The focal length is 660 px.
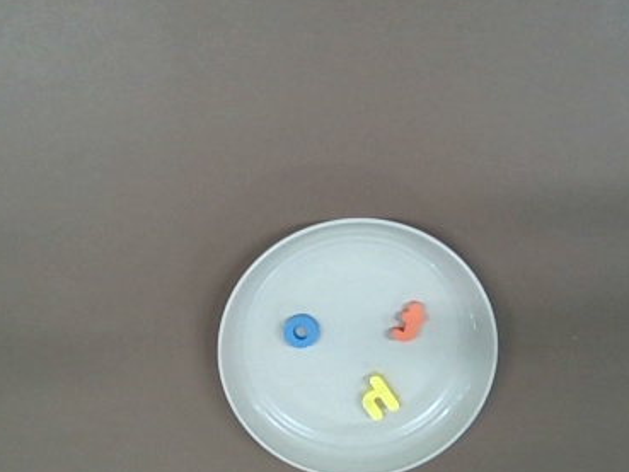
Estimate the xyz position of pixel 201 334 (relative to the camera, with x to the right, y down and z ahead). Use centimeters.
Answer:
(-8.3, 7.4, 48.5)

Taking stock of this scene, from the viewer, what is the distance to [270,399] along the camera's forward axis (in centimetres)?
49.1

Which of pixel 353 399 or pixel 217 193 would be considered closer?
pixel 217 193

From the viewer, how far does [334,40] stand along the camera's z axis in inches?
17.38

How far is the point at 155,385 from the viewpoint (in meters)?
0.49

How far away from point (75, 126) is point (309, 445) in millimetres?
286

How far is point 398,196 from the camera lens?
46.3 centimetres

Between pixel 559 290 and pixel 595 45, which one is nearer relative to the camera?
pixel 595 45

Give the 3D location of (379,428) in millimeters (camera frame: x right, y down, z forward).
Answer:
(49, 147, 498)

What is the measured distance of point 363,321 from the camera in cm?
47.9

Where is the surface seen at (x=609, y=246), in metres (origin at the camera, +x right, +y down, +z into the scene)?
(0.210, 0.008, 0.470)

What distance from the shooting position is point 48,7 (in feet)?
1.44

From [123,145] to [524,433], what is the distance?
0.36 meters

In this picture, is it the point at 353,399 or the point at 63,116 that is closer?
the point at 63,116

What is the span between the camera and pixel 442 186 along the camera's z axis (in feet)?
1.51

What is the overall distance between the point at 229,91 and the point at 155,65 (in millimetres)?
51

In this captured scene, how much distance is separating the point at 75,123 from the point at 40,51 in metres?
0.05

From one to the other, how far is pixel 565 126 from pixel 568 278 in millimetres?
108

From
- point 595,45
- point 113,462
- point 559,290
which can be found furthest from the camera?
point 113,462

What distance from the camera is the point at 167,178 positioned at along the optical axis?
0.46 meters

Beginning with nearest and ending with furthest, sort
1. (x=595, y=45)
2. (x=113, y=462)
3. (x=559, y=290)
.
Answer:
(x=595, y=45) → (x=559, y=290) → (x=113, y=462)

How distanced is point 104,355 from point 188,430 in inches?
3.39

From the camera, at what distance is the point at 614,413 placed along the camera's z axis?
19.55 inches
